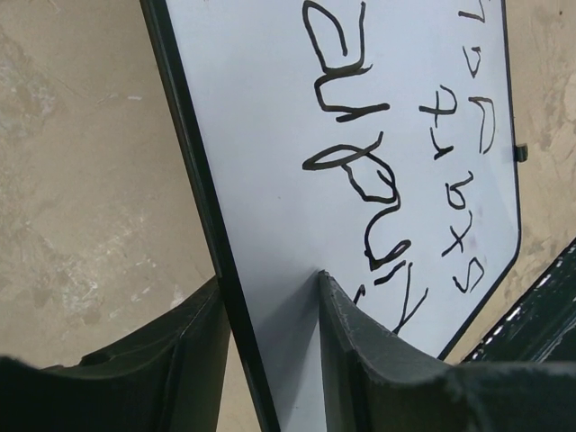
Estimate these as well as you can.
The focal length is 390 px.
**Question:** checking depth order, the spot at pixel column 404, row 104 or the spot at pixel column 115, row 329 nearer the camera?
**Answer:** The spot at pixel column 404, row 104

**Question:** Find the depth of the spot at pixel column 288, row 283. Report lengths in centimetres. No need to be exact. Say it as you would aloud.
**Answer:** Fourteen centimetres

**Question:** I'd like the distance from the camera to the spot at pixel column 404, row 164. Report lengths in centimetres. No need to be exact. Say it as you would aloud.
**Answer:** Nineteen centimetres

